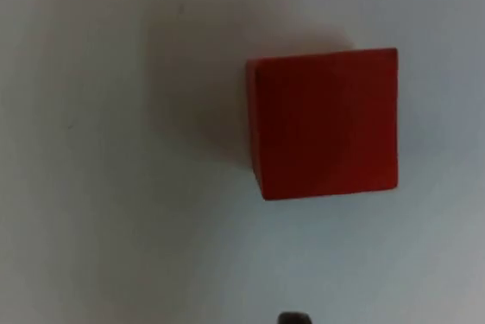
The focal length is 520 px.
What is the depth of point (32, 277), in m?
0.250
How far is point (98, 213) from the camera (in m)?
0.245
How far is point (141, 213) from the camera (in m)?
0.245
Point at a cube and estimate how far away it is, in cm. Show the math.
Location: (323, 110)
Opposite edges: (320, 54), (331, 194)
Span in the image = √((331 - 320)² + (194 - 54)²) = 140 px
Real span ≈ 5.0 cm
Depth = focal length × real span / span in the image = 520 × 5.0 / 140 = 18.6 cm
